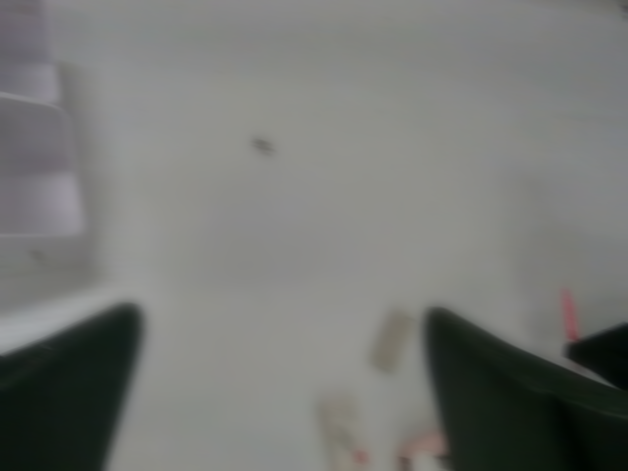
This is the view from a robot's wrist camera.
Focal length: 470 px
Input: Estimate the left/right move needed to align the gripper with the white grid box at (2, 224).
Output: 21.2 centimeters left
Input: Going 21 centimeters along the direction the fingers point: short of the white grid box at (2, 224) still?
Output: No
